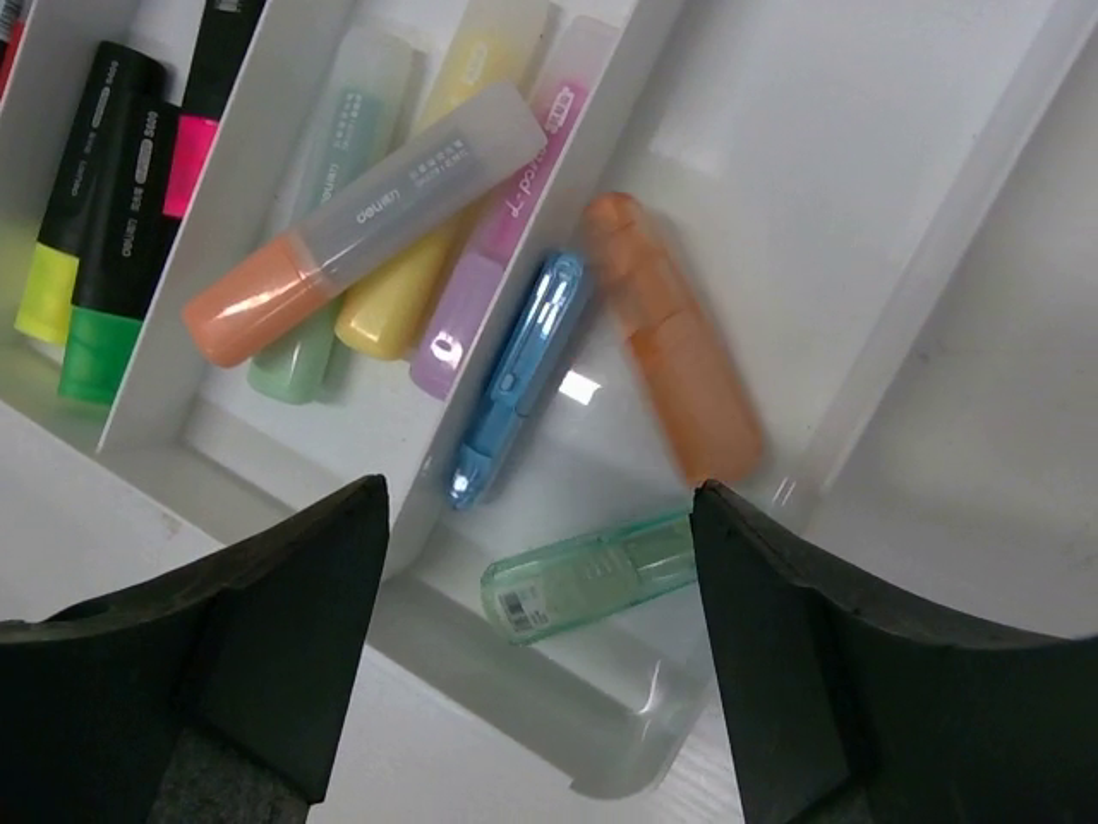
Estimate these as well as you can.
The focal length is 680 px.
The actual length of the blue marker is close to 3.2 inches.
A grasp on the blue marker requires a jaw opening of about 0.6 inches.
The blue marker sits 7.3 inches from the camera.
